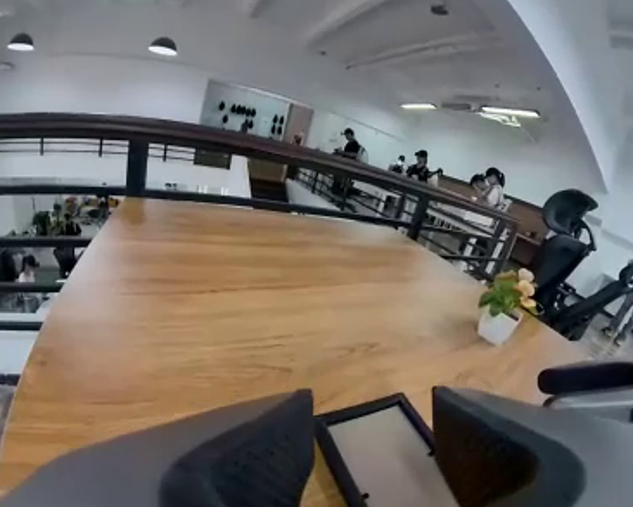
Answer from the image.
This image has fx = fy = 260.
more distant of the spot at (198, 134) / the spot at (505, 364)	spot at (198, 134)
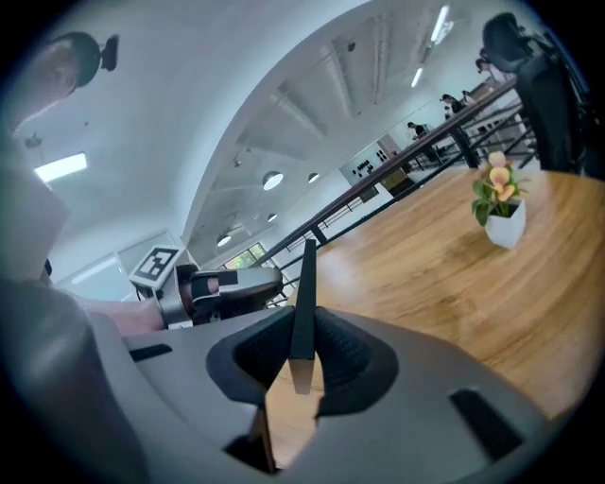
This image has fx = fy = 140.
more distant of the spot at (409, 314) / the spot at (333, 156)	spot at (333, 156)
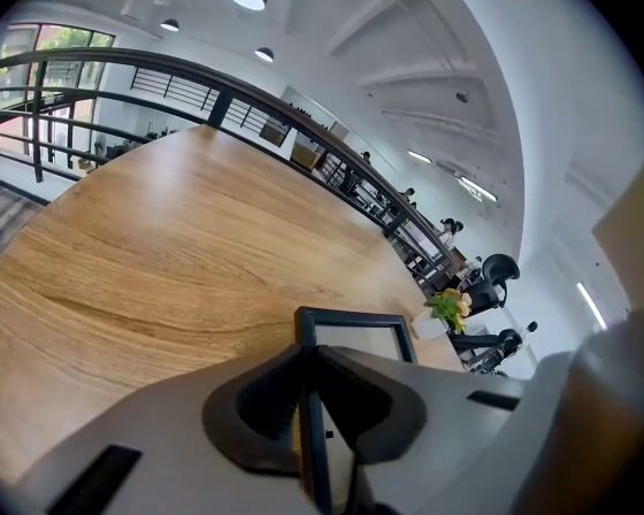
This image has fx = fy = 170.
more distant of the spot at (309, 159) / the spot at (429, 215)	spot at (309, 159)
